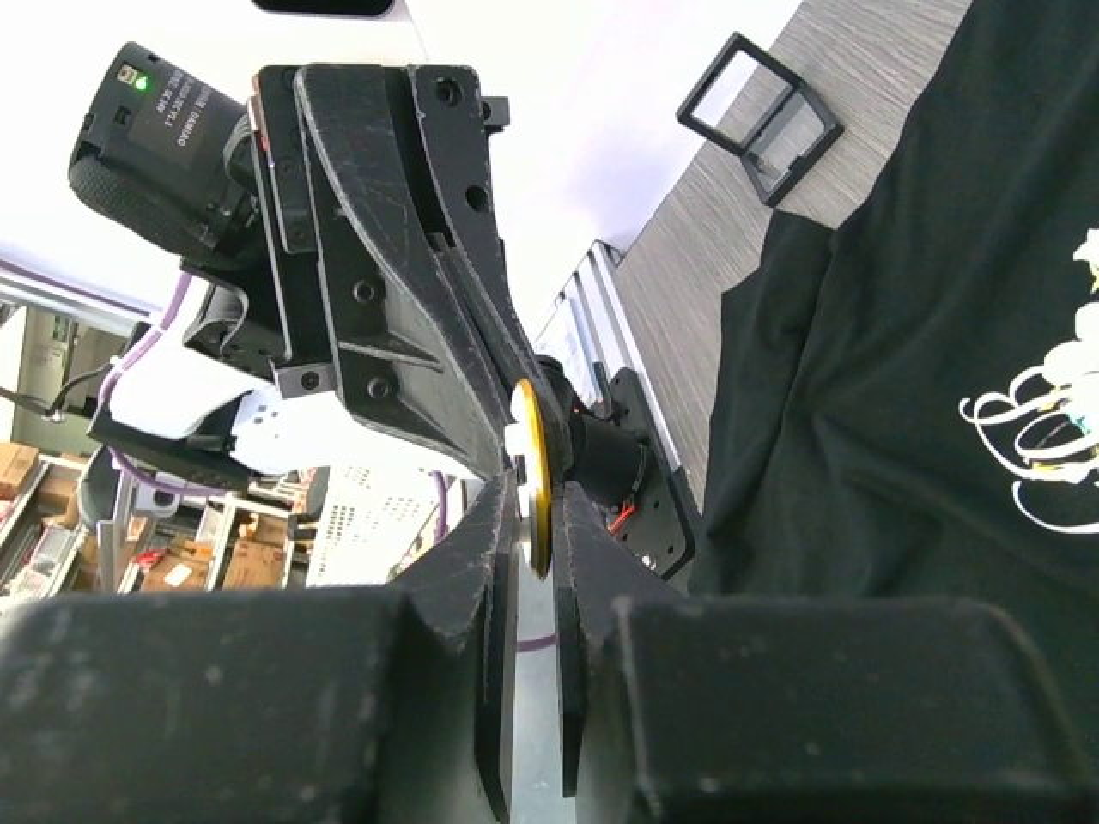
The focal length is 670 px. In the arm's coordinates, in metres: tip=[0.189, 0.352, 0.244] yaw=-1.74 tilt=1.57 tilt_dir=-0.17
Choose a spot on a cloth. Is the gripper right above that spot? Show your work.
Cloth: at (852, 484)
Going straight down, the gripper lands at: (1060, 673)
Error right in the image ≈ -0.048 m
Error up in the image ≈ 0.105 m
Image right, in the arm's axes = (cos(yaw), sin(yaw)) = (cos(-1.74), sin(-1.74)) = (-0.168, -0.986)
Image up, in the arm's axes = (-sin(yaw), cos(yaw)) = (0.986, -0.168)
Move = error right × image right + error up × image up = -0.048 × (-0.168, -0.986) + 0.105 × (0.986, -0.168) = (0.112, 0.030) m
New position = tip + move = (0.189, 0.352) + (0.112, 0.030) = (0.301, 0.382) m
Length of the move = √(0.112² + 0.030²) = 0.116 m
Lined up (within 0.02 m)? 0.116 ≥ 0.02, so no
